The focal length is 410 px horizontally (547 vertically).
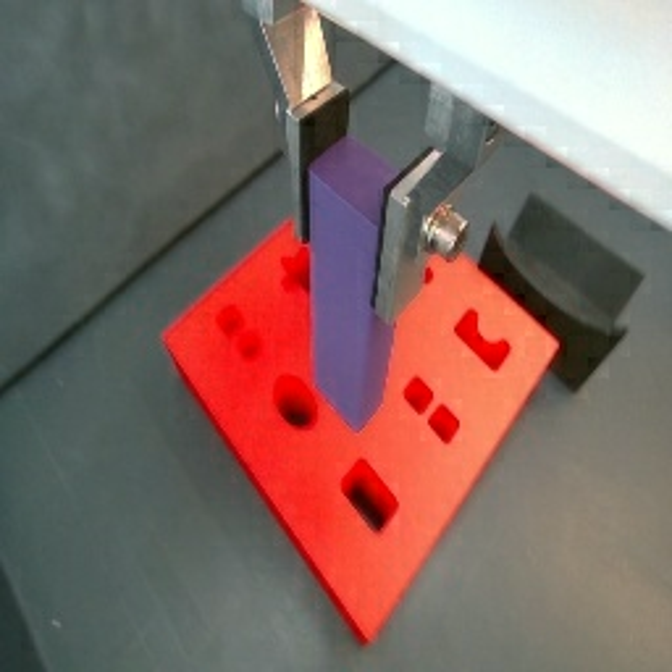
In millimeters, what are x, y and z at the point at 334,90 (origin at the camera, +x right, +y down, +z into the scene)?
(2, -65, 142)

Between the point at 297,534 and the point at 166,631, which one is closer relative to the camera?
the point at 297,534

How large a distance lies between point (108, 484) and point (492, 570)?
30.5 centimetres

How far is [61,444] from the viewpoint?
344mm

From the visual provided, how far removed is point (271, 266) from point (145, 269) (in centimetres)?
15.3

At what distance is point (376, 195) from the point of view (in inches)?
5.33

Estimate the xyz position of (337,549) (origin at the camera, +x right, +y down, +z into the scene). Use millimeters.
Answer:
(6, 102, 265)

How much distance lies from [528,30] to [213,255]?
392mm

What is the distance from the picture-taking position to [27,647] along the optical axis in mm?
281

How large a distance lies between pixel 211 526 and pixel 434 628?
175 mm

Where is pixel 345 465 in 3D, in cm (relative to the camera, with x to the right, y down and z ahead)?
(1.2, 6.7, 28.7)

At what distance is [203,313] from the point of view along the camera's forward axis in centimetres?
33.8

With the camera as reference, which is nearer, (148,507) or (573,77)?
(573,77)

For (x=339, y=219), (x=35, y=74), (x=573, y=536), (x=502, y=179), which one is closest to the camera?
(x=339, y=219)

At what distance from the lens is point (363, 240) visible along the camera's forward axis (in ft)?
0.446

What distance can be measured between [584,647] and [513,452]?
0.110 meters

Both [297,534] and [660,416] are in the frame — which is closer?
[297,534]

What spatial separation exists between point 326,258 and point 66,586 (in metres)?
0.289

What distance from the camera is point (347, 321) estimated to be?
0.548ft

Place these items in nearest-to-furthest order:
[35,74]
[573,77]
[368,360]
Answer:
[573,77], [368,360], [35,74]

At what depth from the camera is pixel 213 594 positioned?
29.9 centimetres

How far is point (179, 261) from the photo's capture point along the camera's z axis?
42.5cm

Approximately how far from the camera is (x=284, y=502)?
0.277 metres
